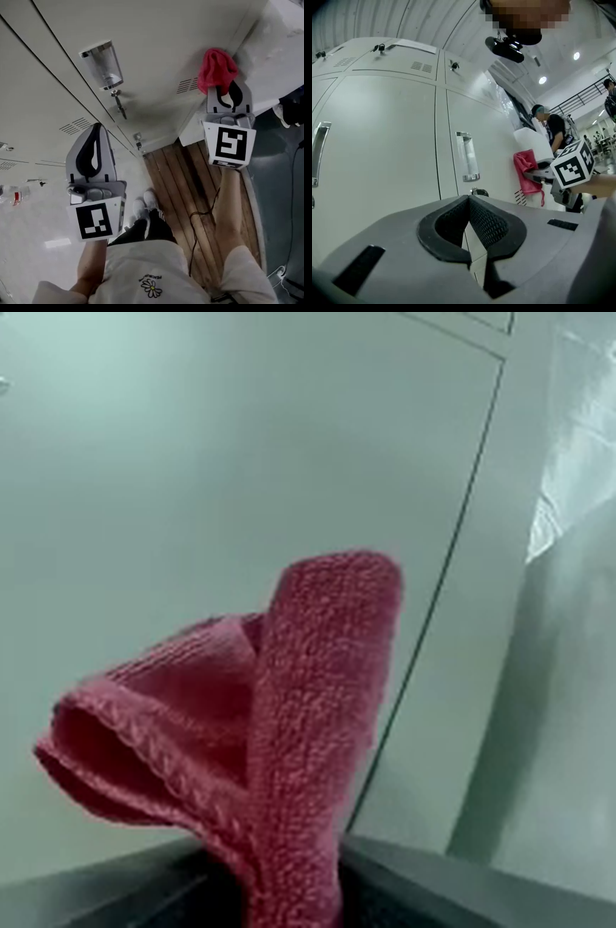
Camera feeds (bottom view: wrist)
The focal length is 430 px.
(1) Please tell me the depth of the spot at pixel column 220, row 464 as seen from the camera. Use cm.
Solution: 15.3 cm
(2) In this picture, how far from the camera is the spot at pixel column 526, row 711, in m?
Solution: 0.140 m
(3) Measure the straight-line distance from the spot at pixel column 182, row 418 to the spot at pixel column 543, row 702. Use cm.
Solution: 17.3 cm
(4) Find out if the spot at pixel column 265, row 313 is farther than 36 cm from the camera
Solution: no
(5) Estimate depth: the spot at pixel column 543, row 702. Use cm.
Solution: 13.9 cm
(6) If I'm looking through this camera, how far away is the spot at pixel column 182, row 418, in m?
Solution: 0.158 m
